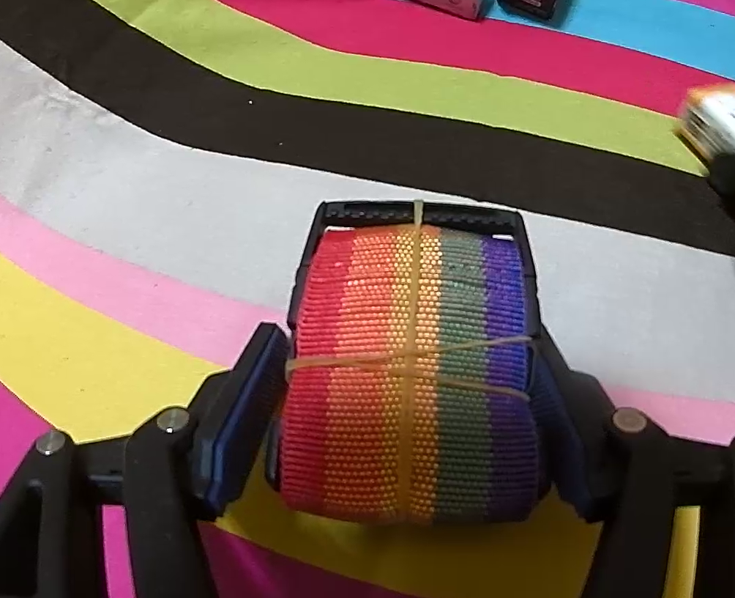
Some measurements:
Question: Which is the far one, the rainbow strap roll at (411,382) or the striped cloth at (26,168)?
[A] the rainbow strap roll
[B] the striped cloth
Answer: [B]

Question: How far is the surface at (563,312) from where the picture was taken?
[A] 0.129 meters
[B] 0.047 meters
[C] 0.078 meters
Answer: [A]

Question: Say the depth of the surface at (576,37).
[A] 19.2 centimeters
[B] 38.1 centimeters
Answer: [A]

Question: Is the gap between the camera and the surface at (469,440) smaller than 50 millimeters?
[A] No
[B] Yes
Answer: [A]

